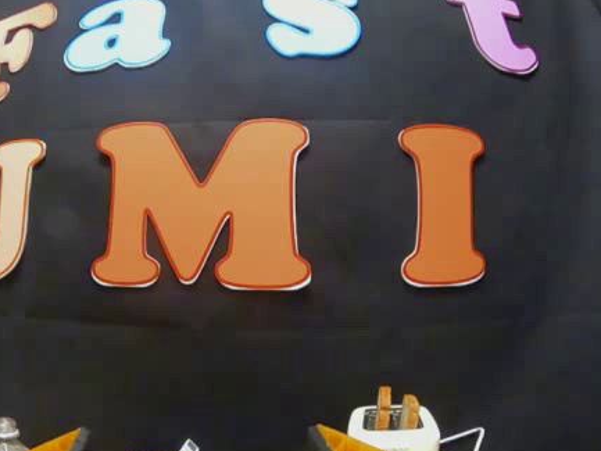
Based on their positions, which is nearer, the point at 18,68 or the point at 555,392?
the point at 555,392

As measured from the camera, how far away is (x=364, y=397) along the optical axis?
67.8cm

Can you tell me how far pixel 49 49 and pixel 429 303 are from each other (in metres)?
0.935

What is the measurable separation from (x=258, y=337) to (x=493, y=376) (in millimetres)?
419

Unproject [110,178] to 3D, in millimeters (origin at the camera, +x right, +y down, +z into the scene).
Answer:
(-323, -95, 706)

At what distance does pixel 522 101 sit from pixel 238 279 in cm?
65.1

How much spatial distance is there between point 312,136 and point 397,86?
19.7 cm

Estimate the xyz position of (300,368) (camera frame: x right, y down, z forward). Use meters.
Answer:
(0.008, 0.257, 0.678)

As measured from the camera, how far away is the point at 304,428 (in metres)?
0.667

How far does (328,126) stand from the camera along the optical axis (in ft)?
2.395

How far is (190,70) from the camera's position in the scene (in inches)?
30.01

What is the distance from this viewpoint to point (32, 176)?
694 mm

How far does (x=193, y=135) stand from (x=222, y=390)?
19.22 inches

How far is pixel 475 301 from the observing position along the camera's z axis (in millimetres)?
691

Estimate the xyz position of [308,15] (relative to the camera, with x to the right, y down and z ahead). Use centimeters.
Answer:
(3.9, -47.1, 80.0)

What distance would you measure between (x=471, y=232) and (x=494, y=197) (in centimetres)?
8.3

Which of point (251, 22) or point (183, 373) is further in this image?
point (251, 22)

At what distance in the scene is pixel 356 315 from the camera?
688mm

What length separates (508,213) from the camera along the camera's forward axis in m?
0.706

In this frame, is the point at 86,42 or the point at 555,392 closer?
the point at 555,392

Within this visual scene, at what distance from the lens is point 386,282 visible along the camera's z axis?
2.280 feet
